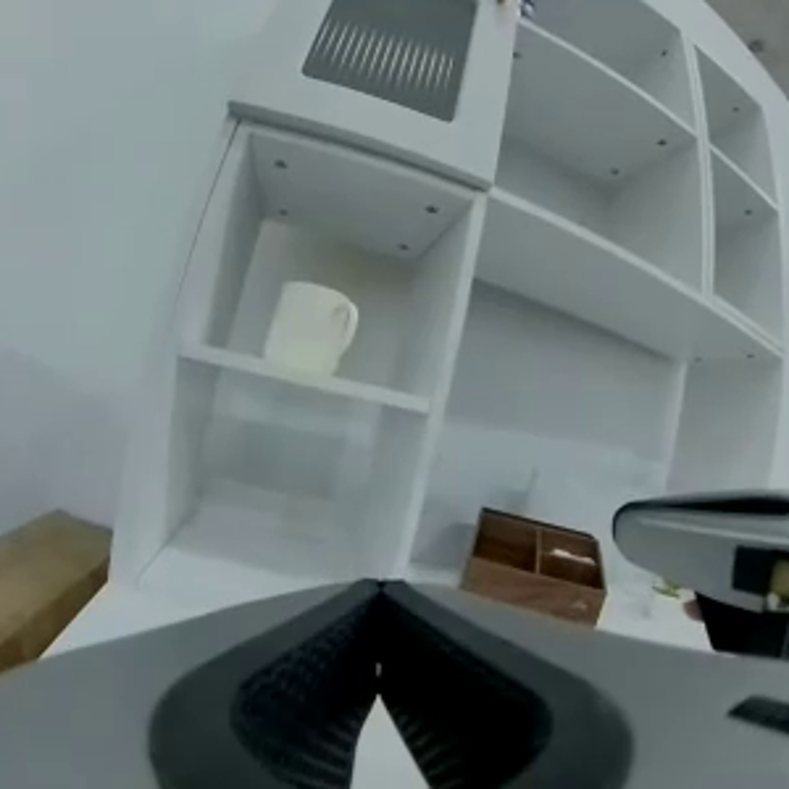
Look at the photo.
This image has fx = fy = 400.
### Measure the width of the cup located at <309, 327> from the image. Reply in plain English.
Edge to edge, the cup located at <309, 327> spans 84 millimetres.

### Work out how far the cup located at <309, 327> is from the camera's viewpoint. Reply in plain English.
The camera sees the cup located at <309, 327> at a depth of 409 millimetres.

